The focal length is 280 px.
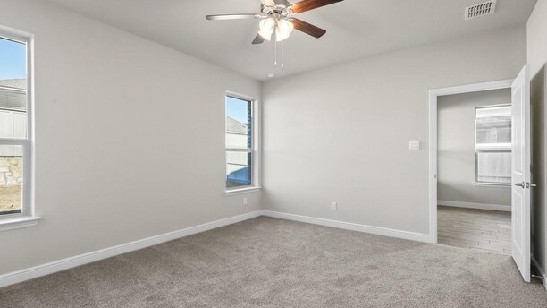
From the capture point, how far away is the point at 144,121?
353 cm

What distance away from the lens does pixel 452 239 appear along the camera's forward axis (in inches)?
154

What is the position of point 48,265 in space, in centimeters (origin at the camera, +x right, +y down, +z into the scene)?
(-216, 107, 271)

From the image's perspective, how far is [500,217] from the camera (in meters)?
5.28

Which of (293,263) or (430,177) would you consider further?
(430,177)

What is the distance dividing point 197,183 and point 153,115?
1.17 metres

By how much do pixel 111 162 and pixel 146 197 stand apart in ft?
2.04

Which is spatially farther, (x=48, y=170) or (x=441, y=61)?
(x=441, y=61)

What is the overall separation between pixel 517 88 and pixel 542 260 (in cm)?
164

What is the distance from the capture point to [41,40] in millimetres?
2674

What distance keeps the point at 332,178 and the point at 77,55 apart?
3.69 metres

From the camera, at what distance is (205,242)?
3.73 metres

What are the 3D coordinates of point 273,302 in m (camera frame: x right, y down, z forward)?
(0.00, 1.16, 2.23)

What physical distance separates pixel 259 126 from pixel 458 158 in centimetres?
449

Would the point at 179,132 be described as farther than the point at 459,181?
No

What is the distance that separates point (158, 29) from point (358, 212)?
12.0 ft

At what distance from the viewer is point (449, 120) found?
20.8 feet

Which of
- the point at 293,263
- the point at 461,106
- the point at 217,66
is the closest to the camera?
the point at 293,263

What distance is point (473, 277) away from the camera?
2678 millimetres

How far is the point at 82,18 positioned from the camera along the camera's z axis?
294cm

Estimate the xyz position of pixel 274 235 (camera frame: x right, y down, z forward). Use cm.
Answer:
(2, 116, 403)

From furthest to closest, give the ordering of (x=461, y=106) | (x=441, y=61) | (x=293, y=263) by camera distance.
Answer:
(x=461, y=106)
(x=441, y=61)
(x=293, y=263)

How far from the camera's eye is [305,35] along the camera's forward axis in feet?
11.2
